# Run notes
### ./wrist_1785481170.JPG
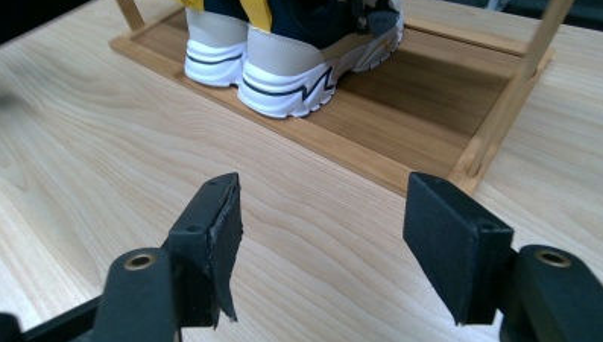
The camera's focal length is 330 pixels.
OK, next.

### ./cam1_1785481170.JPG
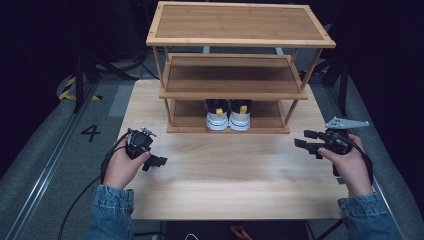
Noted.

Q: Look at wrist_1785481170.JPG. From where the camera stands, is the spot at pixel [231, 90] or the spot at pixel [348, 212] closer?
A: The spot at pixel [348, 212]
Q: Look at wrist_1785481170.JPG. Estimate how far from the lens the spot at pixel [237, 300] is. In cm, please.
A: 21.4 cm
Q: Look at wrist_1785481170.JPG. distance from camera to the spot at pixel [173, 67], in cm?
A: 38.1 cm
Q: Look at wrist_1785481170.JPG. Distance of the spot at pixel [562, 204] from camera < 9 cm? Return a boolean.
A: False
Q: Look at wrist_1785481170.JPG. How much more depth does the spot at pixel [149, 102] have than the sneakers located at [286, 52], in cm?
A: 8.7 cm
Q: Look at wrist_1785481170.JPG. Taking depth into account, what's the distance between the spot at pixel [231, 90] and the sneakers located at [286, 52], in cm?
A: 9.0 cm
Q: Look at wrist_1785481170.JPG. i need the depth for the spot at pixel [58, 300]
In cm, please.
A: 22.7 cm
